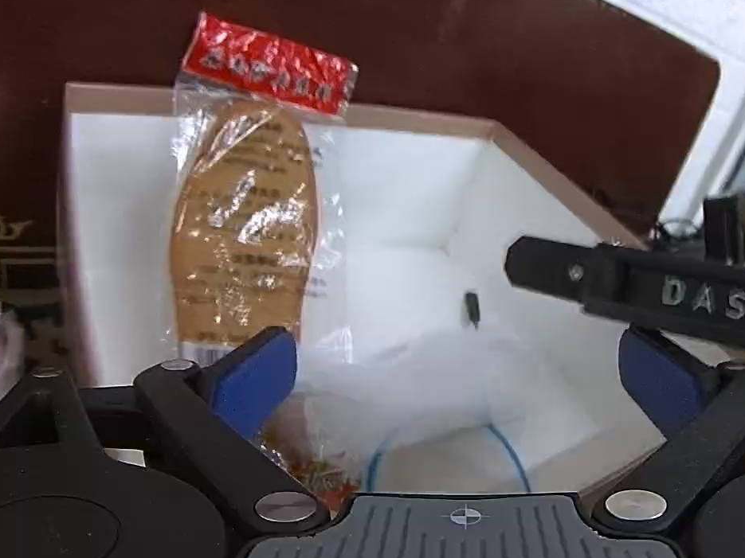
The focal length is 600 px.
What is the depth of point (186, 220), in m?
0.267
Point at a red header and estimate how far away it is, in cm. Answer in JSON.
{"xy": [239, 58], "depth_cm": 30.2}
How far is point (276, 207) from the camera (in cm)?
29.7
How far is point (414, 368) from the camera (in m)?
0.353
